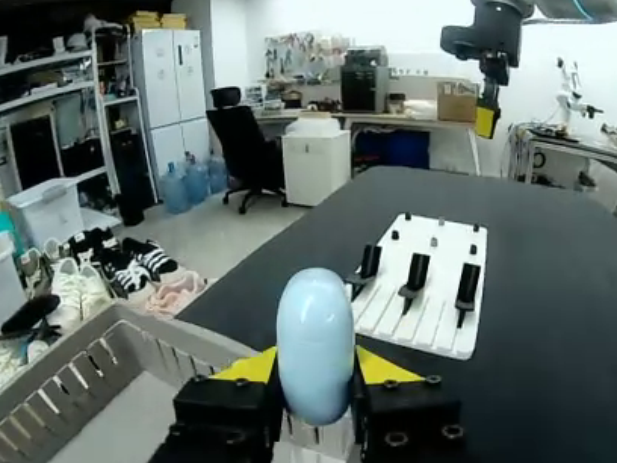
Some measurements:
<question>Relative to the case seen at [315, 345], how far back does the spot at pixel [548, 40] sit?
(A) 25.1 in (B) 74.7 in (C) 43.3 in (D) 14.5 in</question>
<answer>B</answer>
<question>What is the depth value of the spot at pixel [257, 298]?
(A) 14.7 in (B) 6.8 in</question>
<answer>A</answer>
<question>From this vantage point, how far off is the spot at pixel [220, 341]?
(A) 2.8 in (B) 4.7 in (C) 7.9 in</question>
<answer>C</answer>
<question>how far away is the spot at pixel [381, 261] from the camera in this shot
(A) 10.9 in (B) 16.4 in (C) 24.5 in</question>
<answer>B</answer>
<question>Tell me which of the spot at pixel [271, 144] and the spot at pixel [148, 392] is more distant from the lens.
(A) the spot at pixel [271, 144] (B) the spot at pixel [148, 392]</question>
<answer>A</answer>
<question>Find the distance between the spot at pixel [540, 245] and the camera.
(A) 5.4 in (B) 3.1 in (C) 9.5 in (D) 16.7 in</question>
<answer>D</answer>
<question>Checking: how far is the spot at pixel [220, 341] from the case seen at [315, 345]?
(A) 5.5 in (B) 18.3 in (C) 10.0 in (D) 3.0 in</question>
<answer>A</answer>
